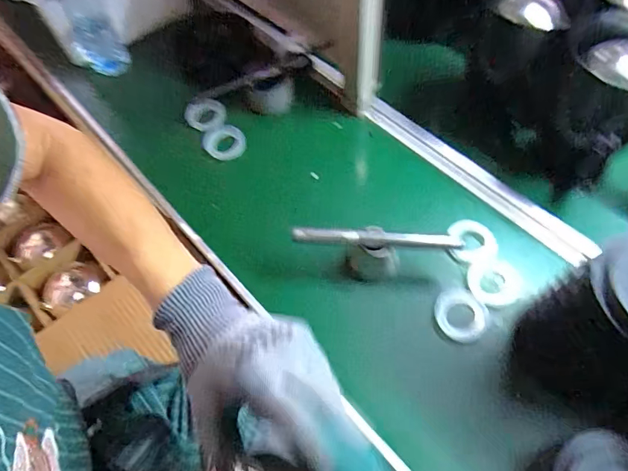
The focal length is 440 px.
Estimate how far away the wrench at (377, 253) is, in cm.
54.2
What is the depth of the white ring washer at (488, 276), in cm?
54.6
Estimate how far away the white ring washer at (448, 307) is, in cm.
53.0
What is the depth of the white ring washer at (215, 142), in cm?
69.3
